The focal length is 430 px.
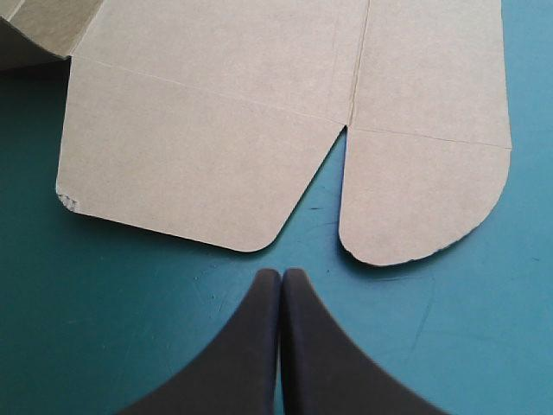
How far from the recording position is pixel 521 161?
0.26 meters

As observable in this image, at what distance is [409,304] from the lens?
0.22 metres

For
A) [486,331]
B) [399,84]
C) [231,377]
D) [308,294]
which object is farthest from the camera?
[399,84]

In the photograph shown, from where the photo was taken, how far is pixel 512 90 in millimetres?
285

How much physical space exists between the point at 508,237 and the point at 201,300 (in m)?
0.17

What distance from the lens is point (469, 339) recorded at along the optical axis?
21.1cm

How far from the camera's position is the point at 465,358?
207mm

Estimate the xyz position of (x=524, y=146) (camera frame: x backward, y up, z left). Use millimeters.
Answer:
(-264, 25, -153)

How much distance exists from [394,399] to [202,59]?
271mm

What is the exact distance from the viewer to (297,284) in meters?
0.11

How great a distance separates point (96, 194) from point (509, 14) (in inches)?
12.39

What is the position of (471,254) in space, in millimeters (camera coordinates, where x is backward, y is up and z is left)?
(-232, -36, -105)

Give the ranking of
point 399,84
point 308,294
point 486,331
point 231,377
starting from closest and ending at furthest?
point 231,377 < point 308,294 < point 486,331 < point 399,84

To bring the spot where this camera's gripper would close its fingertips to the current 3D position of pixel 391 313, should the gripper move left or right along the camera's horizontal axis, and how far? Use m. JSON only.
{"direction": "right", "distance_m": 0.058}

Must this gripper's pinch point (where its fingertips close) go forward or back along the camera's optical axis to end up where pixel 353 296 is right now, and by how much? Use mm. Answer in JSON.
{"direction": "forward", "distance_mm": 101}

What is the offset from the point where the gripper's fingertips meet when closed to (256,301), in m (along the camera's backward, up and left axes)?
(0.025, 0.006, 0.006)

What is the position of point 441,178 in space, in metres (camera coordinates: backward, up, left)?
(-0.251, 0.005, -0.097)

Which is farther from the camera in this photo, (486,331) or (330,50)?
(330,50)

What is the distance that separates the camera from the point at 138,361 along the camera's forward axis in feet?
0.69

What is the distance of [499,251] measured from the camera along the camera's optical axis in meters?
0.23

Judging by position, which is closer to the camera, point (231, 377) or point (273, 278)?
point (231, 377)

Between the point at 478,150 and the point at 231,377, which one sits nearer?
the point at 231,377

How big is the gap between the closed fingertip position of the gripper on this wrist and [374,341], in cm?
11.0

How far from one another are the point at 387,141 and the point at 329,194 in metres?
0.05

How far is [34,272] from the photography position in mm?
234

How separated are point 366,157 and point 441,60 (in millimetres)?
97

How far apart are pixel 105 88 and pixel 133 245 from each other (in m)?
0.11
